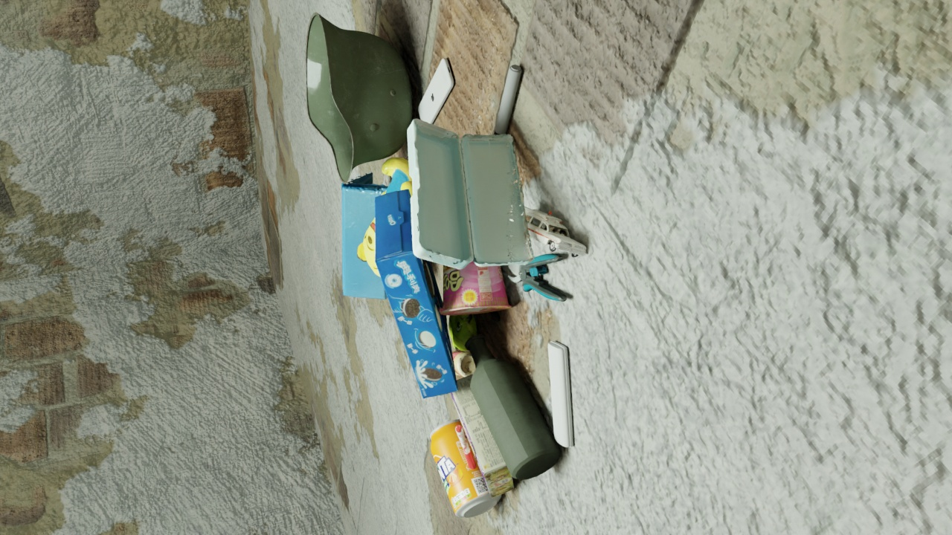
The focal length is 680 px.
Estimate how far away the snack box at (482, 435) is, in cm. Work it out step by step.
Edge pixels: (458, 381), (504, 493)
Actual size parallel to the image plane: about 17.9 cm
Size in the image = sqrt((504 - 458)^2 + (493 - 381)^2) = 121 px
Depth = focal length * actual size / size in the image = 680 * 17.9 / 121 = 100.6 cm
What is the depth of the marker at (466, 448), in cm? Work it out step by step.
Edge pixels: (456, 425), (473, 469)
Actual size parallel to the image plane: about 7.0 cm
Size in the image = sqrt((473 - 456)^2 + (469 - 425)^2) = 47 px
Depth = focal length * actual size / size in the image = 680 * 7.0 / 47 = 101.3 cm
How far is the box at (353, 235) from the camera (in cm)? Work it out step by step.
Edge pixels: (367, 173), (365, 298)
Actual size parallel to the image plane: about 24.1 cm
Size in the image = sqrt((367 - 365)^2 + (298 - 173)^2) = 125 px
Depth = focal length * actual size / size in the image = 680 * 24.1 / 125 = 131.1 cm
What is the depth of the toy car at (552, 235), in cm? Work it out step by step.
Edge pixels: (531, 247), (586, 247)
Actual size parallel to the image plane: about 6.2 cm
Size in the image = 586 - 531 = 55 px
Depth = focal length * actual size / size in the image = 680 * 6.2 / 55 = 76.7 cm
